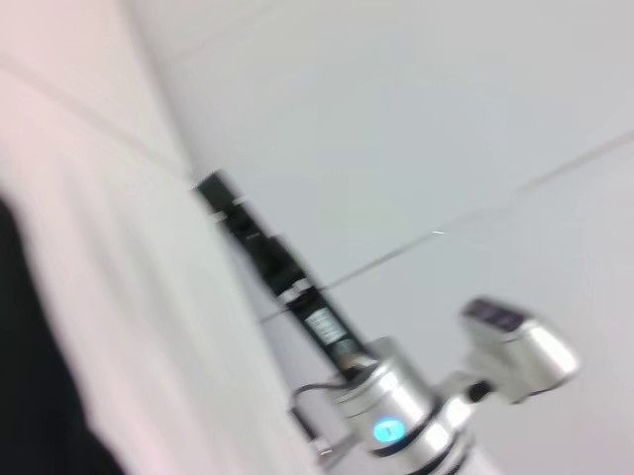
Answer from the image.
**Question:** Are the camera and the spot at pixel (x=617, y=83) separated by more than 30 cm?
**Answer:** yes

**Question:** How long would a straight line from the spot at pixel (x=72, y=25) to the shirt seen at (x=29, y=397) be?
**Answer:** approximately 40.7 cm

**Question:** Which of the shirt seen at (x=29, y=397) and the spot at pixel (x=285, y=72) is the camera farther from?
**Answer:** the spot at pixel (x=285, y=72)

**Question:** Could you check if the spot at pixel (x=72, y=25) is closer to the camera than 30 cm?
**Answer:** no

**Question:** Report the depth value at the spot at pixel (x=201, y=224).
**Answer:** approximately 66.6 cm

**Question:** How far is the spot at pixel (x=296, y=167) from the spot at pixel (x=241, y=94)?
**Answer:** approximately 11.5 cm

